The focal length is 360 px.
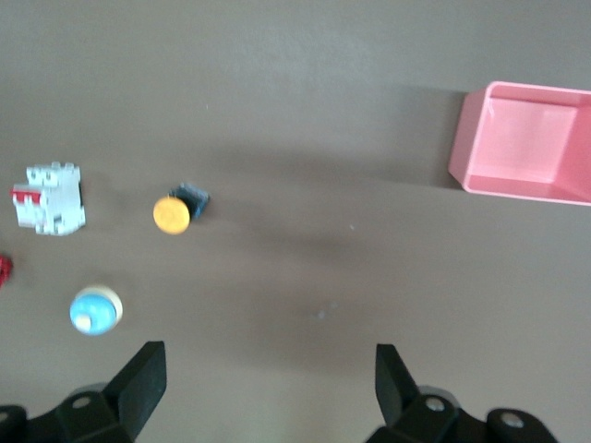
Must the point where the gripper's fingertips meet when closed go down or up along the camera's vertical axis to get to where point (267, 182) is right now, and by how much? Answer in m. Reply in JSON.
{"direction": "up", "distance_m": 0.110}

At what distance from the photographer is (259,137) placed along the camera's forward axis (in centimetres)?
42.9

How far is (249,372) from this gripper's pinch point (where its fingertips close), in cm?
41.3

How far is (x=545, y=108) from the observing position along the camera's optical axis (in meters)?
0.404

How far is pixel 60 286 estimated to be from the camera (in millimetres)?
504

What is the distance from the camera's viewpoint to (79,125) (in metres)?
0.432

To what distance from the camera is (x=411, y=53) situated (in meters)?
0.394

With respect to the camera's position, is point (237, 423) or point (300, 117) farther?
point (237, 423)

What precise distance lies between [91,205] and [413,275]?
17.08 inches

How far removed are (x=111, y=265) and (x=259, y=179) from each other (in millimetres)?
243

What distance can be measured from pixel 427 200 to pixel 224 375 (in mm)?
388

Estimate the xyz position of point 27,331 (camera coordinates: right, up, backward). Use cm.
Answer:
(-40.6, -16.3, -53.1)

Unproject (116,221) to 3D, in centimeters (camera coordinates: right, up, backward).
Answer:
(-23.9, 0.1, -47.0)

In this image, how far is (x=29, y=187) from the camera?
398mm

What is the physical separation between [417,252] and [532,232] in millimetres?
146

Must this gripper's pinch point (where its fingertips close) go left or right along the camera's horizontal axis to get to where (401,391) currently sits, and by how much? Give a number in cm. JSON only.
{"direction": "right", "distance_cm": 4.4}

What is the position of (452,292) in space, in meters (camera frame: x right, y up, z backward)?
(0.209, -0.094, -0.482)

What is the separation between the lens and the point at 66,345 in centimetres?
53.6

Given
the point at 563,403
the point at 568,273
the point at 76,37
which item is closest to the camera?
the point at 76,37

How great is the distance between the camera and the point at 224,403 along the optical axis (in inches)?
21.96

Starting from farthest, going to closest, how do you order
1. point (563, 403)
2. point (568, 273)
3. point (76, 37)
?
point (563, 403), point (568, 273), point (76, 37)

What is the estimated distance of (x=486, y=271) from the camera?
0.471 m

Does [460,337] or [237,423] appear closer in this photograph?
[460,337]

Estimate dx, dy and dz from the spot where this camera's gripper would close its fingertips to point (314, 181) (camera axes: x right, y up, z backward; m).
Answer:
(0.031, 0.111, -0.279)

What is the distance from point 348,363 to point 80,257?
40.8 cm

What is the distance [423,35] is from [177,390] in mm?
593
